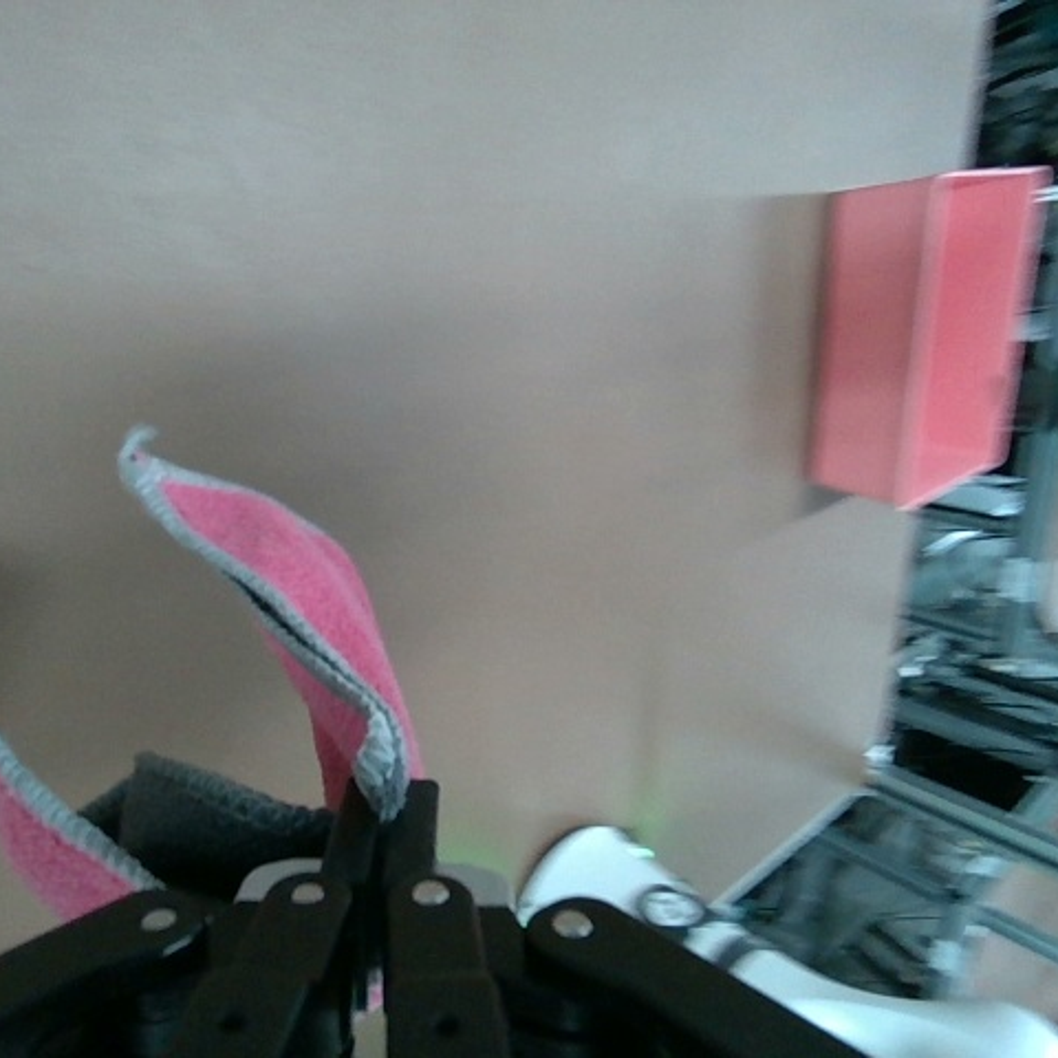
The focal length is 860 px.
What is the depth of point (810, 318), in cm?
85.9
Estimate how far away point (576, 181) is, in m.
0.612
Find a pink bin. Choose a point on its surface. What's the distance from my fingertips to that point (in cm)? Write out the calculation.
Where the fingertips would meet: pixel (389, 861), depth: about 16.4 cm
Pink bin: pixel (933, 258), depth: about 79.1 cm
Ahead = object depth - fingertip depth = 79.1 - 16.4 = 62.7 cm
Right of the fingertips: about 46.8 cm
Down from the fingertips: about -32.3 cm
Total distance = sqrt(ahead^2 + right^2 + down^2) = sqrt(62.7^2 + 46.8^2 + (-32.3)^2) = 84.6 cm
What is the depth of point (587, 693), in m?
0.756
